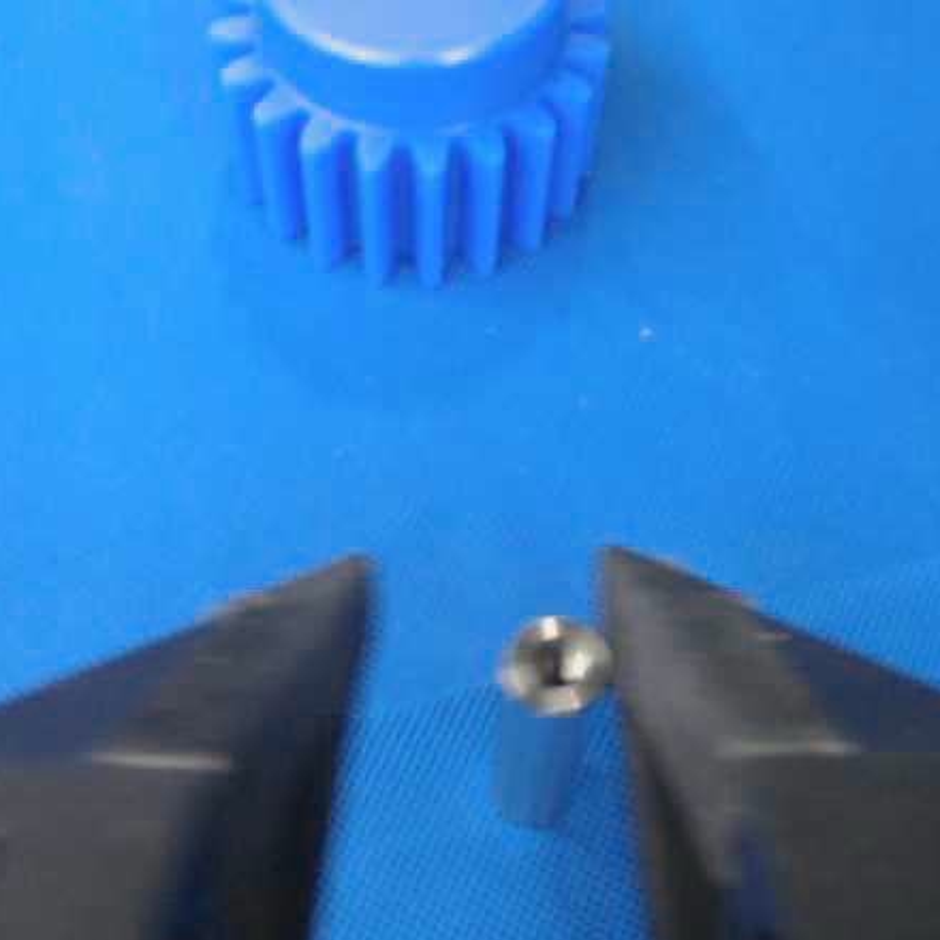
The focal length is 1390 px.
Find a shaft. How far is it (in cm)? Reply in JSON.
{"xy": [550, 716], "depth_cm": 15.2}
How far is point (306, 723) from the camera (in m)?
0.134
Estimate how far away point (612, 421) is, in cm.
22.6
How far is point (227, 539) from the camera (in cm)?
21.3
